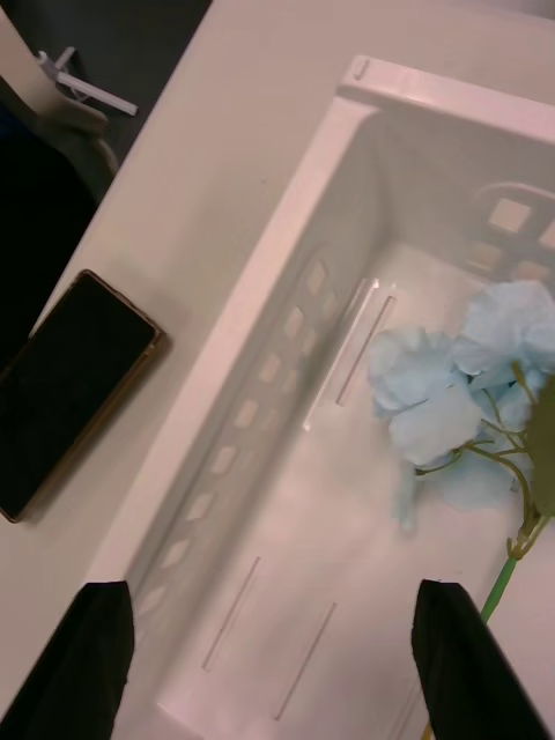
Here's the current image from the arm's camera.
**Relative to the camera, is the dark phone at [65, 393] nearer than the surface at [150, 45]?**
Yes

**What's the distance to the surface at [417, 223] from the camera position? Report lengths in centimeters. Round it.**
About 27 cm from the camera.

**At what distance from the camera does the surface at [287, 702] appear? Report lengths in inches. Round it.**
That's 10 in.

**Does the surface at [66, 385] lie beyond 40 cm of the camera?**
No

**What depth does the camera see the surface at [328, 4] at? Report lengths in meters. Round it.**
The depth is 0.34 m.

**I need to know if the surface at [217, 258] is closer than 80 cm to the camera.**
Yes

